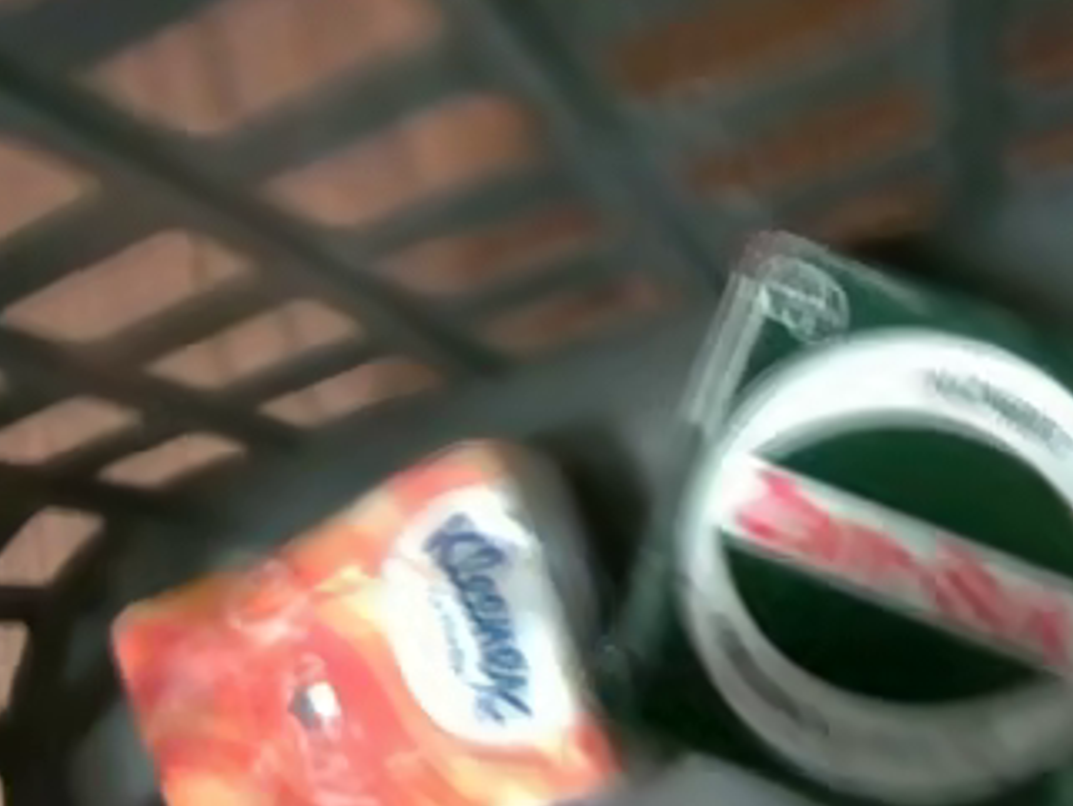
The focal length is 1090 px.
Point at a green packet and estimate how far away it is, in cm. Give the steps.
Position in the image: (954, 523)
Opposite edges: (830, 800), (1024, 323)
Span in pixels = sqrt((1024 - 830)^2 + (800 - 323)^2) = 515 px
True span: about 6.5 cm
Depth = focal length * true span / span in pixels = 1090 * 6.5 / 515 = 13.8 cm
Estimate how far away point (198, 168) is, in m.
0.10
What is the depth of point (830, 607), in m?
0.14
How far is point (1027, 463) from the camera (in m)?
0.13
